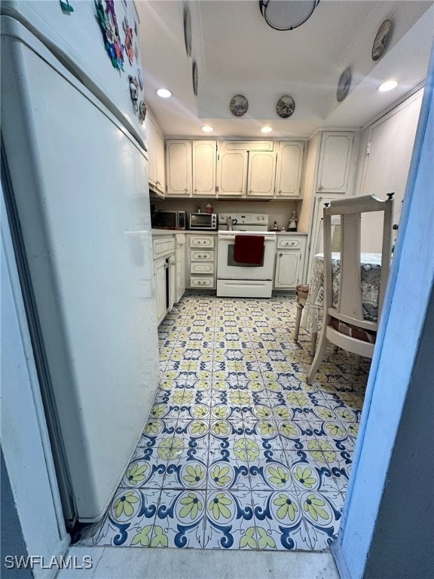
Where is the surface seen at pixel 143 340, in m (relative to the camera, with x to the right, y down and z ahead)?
(-0.32, 0.22, 0.99)

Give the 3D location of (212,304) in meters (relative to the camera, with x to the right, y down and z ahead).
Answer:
(-0.06, 0.19, 2.89)

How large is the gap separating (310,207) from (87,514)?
331cm

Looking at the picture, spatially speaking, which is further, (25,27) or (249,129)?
(249,129)

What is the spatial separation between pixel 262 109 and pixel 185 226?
1719mm

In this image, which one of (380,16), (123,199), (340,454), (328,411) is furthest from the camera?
(380,16)

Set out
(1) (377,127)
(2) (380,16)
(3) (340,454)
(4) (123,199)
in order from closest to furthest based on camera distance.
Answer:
(4) (123,199) → (3) (340,454) → (2) (380,16) → (1) (377,127)

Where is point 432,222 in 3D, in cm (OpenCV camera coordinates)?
(35, -11, 37)

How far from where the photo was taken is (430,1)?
51.2 inches

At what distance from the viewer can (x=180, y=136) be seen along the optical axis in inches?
121

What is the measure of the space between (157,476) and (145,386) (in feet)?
1.09

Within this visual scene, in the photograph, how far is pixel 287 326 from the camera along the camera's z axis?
224 centimetres

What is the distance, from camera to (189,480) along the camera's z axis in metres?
0.84

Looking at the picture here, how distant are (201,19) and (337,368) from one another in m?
2.90

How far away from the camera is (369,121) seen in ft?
8.40

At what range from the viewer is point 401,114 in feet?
6.91

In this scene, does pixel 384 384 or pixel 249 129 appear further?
pixel 249 129

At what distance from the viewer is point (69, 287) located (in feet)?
1.70

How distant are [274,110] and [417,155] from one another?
115 inches

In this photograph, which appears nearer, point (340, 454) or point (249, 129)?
point (340, 454)

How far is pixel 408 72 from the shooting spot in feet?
5.87

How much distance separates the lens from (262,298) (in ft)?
10.3

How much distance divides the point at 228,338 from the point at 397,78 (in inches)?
101
